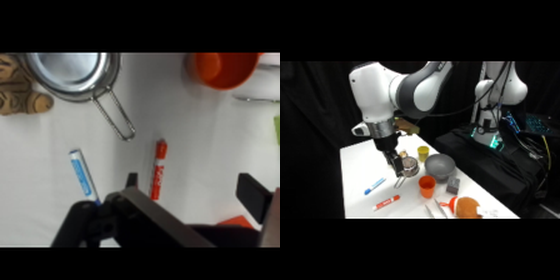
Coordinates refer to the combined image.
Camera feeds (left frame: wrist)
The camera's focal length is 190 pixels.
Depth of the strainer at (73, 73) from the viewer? 249 mm
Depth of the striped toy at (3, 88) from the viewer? 244 mm
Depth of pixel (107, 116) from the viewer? 312 mm
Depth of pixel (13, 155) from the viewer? 327 mm
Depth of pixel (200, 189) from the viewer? 349 mm
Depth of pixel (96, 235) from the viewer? 97 mm
